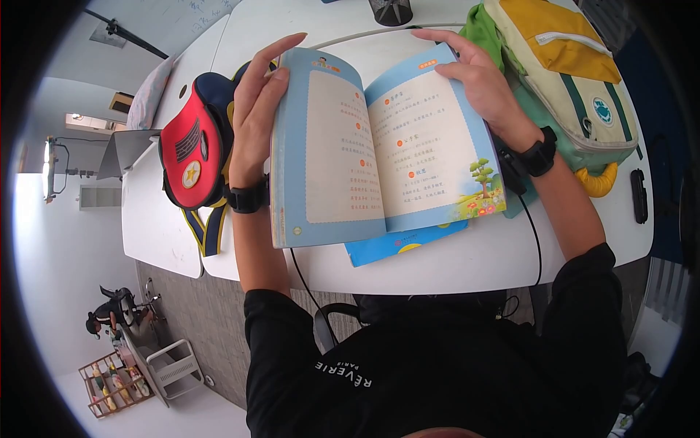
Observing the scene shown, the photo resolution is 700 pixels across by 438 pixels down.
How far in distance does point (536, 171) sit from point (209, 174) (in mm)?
510

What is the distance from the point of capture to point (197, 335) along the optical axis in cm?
183.1

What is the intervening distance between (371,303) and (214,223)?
41.9 centimetres

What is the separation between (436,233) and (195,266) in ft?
2.023

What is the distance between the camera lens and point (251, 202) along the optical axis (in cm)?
24.9

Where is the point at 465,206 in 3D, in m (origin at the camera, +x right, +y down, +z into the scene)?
(0.119, -0.013, 0.229)

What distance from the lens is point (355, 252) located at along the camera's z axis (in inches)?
12.84

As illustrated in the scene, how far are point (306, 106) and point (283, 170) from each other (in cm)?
6.7

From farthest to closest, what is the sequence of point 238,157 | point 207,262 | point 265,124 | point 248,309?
point 207,262, point 248,309, point 238,157, point 265,124

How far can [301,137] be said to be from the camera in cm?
19.1

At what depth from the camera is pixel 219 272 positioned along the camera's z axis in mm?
467

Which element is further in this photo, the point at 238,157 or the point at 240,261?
the point at 240,261

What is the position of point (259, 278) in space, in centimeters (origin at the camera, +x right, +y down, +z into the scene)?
(-14.9, 9.1, 30.7)

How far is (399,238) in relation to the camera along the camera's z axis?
309 millimetres

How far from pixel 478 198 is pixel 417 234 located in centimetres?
10.4

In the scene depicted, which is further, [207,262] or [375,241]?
[207,262]

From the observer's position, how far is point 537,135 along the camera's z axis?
0.159 metres

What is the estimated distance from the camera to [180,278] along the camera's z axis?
186.2 cm

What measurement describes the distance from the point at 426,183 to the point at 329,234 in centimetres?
12.6

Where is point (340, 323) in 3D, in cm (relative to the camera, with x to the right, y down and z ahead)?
(-10.0, 61.5, 121.1)

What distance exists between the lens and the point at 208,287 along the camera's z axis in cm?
163.5

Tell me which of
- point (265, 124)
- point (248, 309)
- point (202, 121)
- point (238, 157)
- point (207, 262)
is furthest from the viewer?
point (207, 262)
